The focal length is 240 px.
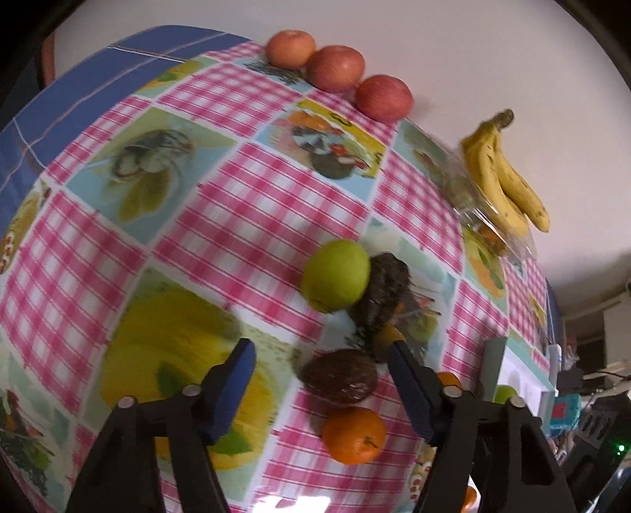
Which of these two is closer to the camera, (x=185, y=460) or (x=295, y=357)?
(x=185, y=460)

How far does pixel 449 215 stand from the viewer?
0.259 m

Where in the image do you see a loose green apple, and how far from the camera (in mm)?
(336,274), 134 mm

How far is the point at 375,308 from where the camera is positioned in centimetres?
15.5

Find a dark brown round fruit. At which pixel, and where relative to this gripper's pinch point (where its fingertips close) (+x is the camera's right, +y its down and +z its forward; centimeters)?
(339, 377), offset (1.2, 2.1, -0.3)

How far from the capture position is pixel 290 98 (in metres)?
0.214

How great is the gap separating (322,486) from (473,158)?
0.343 meters

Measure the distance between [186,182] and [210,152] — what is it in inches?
1.38

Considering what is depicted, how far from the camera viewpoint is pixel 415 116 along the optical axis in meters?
0.310

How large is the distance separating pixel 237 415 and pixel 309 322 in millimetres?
75

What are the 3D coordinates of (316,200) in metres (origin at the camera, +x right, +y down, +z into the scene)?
(-0.002, -0.061, 0.184)

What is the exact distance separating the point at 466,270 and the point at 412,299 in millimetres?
96

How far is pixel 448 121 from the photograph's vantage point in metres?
0.295

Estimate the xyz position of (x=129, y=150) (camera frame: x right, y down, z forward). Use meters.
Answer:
(-0.156, -0.104, 0.132)

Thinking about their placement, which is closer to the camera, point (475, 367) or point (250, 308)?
point (250, 308)

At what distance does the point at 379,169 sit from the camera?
0.226 meters

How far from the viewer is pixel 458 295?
0.717 feet

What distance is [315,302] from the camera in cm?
14.0

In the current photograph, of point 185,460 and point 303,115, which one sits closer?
point 185,460
